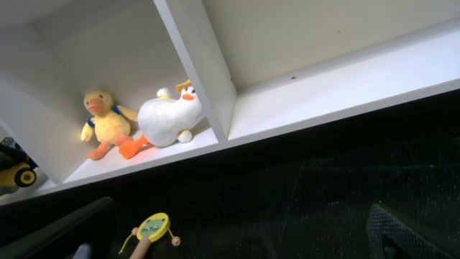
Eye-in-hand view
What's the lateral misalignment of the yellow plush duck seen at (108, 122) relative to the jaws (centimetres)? 23.6 cm left
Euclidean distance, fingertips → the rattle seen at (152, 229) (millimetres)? 286 mm
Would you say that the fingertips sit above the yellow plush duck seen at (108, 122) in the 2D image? no
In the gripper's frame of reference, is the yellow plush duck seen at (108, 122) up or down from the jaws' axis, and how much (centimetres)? 12.2 cm down
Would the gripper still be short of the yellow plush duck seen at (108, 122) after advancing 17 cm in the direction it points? yes
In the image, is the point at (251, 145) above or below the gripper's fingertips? above
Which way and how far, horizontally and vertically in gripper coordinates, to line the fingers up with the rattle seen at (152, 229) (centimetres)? 11.3 cm left, 21.2 cm down
